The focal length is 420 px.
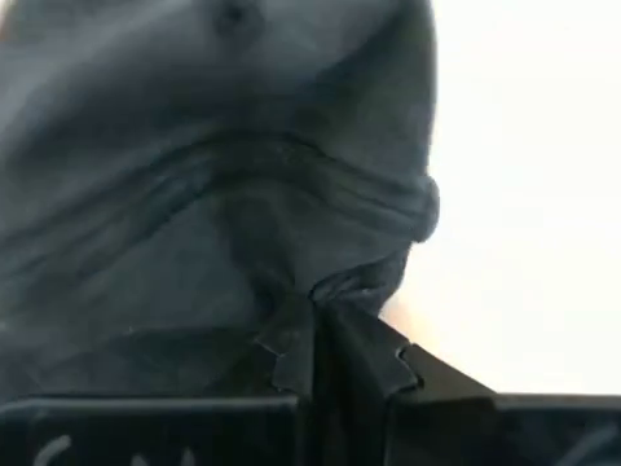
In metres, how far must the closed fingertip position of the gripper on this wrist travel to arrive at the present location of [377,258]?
0.026

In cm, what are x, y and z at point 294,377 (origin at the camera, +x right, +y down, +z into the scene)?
(-0.3, 2.2, 6.3)

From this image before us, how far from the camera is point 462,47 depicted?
130mm

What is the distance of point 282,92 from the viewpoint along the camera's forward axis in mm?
130

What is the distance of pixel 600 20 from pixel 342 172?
87 millimetres

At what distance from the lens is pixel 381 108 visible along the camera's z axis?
0.130 metres

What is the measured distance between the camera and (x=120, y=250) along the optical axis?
0.131 meters

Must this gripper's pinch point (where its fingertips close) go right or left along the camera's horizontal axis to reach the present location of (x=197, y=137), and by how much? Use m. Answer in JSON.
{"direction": "left", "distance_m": 0.038}

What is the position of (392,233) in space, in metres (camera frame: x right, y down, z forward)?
(0.024, 0.000, 0.127)

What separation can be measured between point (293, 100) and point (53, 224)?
86mm

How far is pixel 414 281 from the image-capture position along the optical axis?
0.416 feet

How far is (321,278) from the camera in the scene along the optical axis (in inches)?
4.74

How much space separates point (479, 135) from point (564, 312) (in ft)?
0.184

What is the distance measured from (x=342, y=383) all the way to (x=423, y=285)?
5.3 cm

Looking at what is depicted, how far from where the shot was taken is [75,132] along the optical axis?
5.05 inches

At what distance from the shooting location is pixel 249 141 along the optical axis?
0.132 m

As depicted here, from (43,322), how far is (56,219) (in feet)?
0.114

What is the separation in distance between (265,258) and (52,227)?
0.070 m

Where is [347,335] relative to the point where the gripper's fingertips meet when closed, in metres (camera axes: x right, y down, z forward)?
(0.005, 0.000, -0.029)

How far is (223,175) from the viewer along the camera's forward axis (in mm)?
133

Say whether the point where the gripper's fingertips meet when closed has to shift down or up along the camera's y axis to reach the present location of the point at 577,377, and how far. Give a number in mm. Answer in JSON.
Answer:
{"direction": "down", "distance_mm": 21}

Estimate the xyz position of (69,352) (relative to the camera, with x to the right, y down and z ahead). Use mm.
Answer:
(-79, 39, 131)
